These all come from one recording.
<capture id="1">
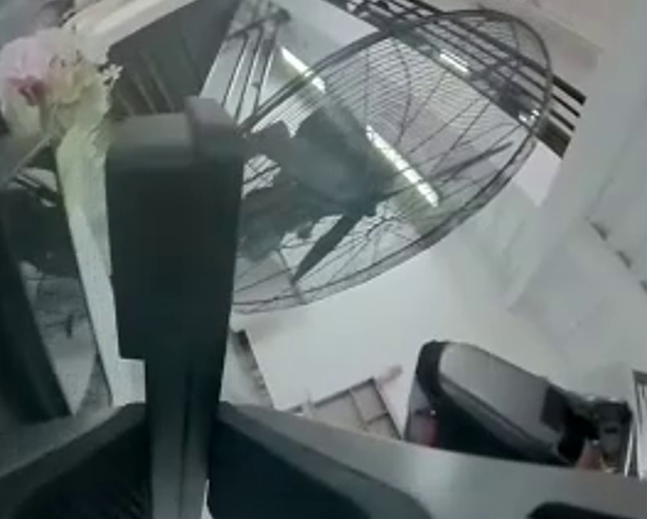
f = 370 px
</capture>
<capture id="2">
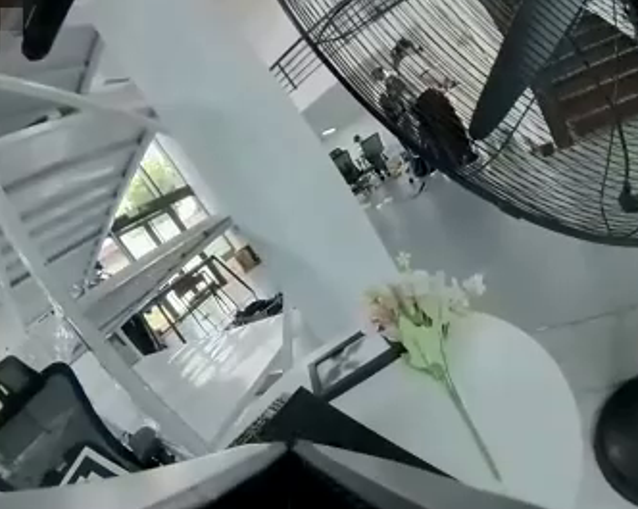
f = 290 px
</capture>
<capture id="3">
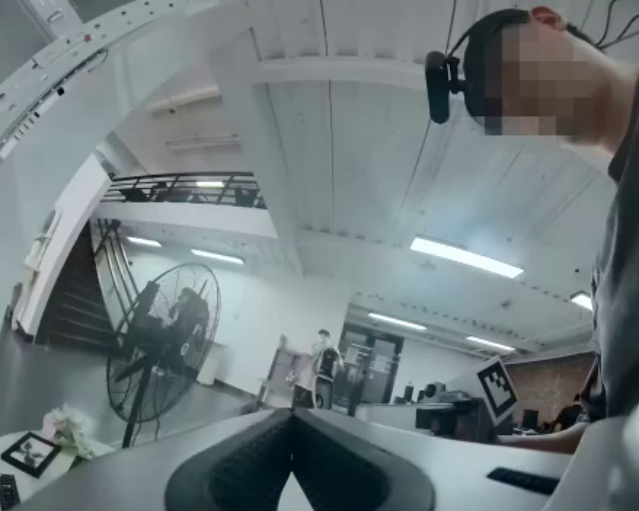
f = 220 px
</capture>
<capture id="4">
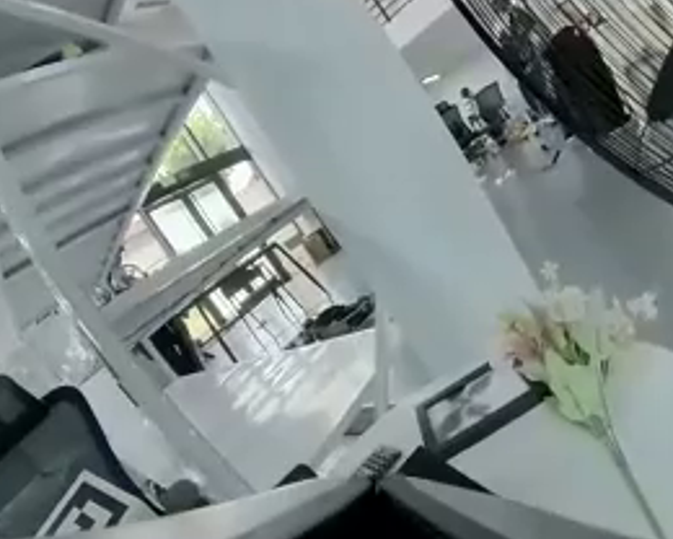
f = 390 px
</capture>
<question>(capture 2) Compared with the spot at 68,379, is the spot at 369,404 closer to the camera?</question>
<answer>Yes.</answer>
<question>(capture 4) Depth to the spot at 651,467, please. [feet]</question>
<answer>0.7</answer>
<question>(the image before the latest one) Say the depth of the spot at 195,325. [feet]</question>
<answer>3.0</answer>
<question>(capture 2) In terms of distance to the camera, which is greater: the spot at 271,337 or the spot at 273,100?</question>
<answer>spot at 271,337</answer>
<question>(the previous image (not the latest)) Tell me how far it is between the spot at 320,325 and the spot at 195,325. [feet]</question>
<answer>9.2</answer>
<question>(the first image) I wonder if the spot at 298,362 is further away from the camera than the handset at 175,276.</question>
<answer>Yes.</answer>
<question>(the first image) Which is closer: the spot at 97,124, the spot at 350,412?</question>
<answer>spot at 97,124</answer>
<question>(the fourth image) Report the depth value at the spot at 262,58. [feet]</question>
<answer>2.2</answer>
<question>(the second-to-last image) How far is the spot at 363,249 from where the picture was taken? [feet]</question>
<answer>9.9</answer>
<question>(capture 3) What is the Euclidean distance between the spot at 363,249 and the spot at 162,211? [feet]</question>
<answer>11.3</answer>
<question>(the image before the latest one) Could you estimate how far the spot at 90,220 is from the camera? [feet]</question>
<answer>11.3</answer>
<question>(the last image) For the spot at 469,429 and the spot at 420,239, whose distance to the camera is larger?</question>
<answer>spot at 420,239</answer>
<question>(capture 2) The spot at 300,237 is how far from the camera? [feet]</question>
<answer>2.3</answer>
